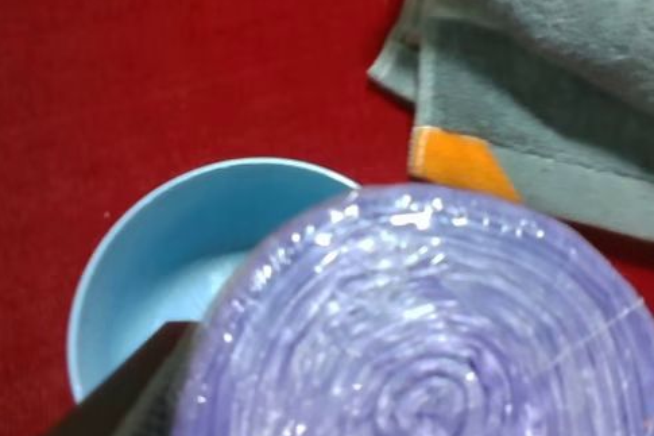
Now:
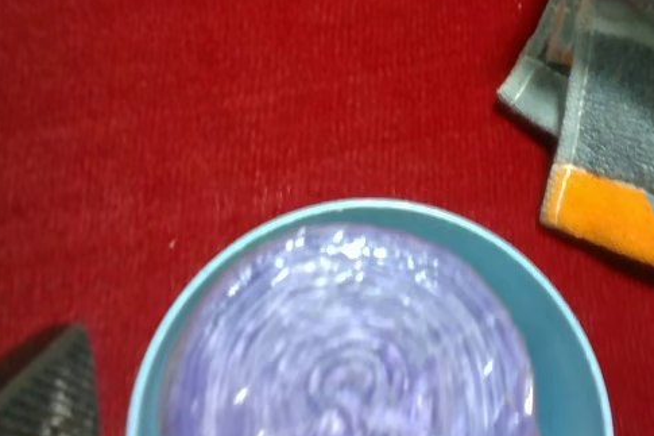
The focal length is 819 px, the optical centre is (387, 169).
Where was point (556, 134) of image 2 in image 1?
[414, 102]
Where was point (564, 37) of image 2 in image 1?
[413, 23]
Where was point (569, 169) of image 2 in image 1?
[426, 129]
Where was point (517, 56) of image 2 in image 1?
[383, 41]
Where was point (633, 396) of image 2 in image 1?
hidden
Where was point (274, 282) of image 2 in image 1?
moved
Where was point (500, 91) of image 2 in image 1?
[369, 71]
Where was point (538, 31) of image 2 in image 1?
[401, 20]
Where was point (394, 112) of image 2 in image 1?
[284, 95]
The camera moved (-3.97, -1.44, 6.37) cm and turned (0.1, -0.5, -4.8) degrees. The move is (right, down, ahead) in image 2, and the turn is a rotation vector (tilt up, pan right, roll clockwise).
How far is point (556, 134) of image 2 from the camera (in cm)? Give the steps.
Match in image 1: (414, 102)
Lens distortion: small
With the camera's turn undone = (414, 102) rotated by (-0.1, 0.5, 4.8) degrees = (427, 106)
Parallax in x = 427 - 556 = -129 px
Pixels from centre = 427 - 387 = 40 px
Depth = (focal length * move right - pixels from centre * move ahead) / parallax = (819 * (-3.97) - 40 * 6.37) / (-129) = (-3251.43 - 254.8) / (-129) = -3506.23 / (-129) = 27.2 cm
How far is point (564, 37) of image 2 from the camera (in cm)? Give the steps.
Match in image 1: (413, 23)
Lens distortion: small
With the camera's turn undone = (413, 23) rotated by (-0.1, 0.5, 4.8) degrees = (432, 27)
Parallax in x = 432 - 564 = -132 px
Pixels from centre = 432 - 387 = 45 px
Depth = (focal length * move right - pixels from centre * move ahead) / parallax = (819 * (-3.97) - 45 * 6.37) / (-132) = (-3251.43 - 286.65) / (-132) = -3538.08 / (-132) = 26.8 cm
